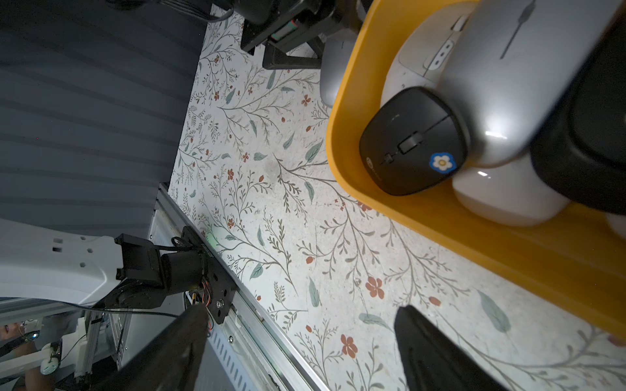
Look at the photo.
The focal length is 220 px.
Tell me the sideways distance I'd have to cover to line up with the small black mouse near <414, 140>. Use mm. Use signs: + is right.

63

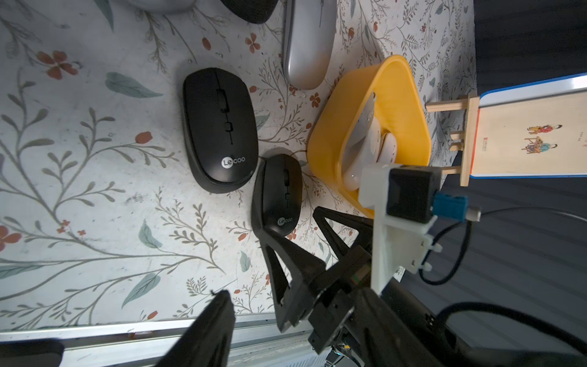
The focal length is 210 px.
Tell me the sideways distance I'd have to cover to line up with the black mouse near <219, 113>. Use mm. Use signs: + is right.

-57

